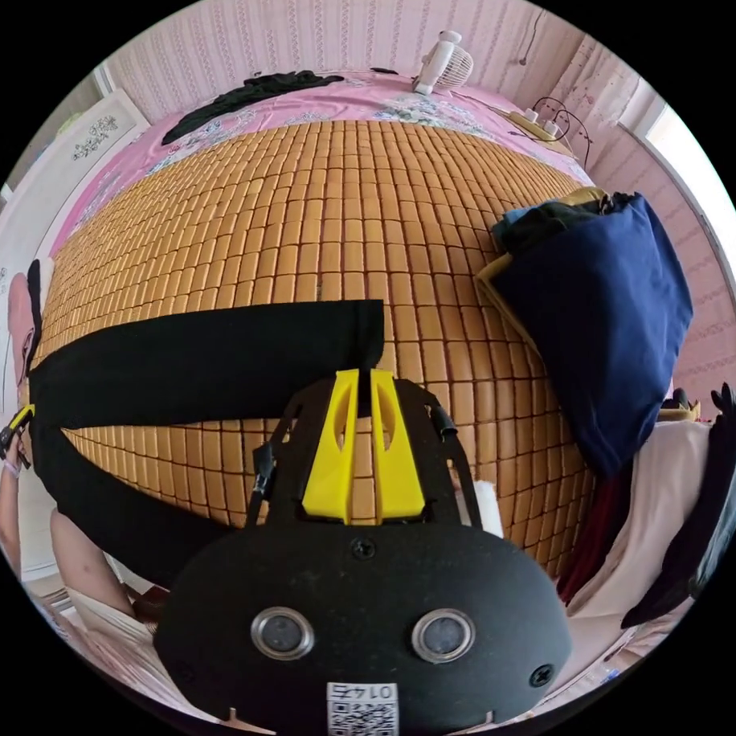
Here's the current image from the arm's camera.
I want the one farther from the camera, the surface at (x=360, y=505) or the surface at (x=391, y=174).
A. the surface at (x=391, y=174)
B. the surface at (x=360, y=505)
A
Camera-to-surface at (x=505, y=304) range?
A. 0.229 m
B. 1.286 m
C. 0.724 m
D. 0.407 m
A
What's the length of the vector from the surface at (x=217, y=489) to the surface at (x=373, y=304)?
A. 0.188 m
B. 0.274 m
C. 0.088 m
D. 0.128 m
B
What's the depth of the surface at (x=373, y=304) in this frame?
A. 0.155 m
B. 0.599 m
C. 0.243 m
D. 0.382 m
C
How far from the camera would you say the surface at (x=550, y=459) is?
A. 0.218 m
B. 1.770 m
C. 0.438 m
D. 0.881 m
A
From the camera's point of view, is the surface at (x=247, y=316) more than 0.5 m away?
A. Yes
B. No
B
